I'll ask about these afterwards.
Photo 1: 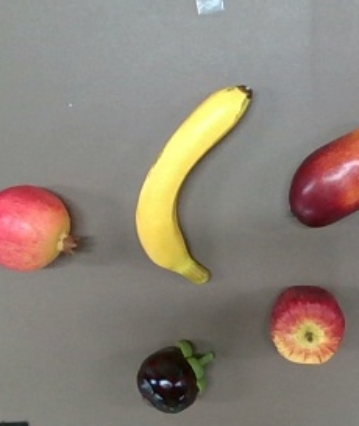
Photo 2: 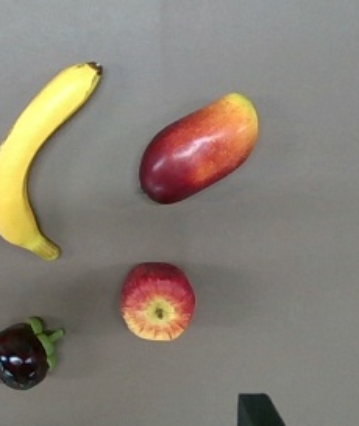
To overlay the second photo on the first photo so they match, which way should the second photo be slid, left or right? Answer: Right
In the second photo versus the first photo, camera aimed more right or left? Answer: Right
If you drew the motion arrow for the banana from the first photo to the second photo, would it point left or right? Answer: Left
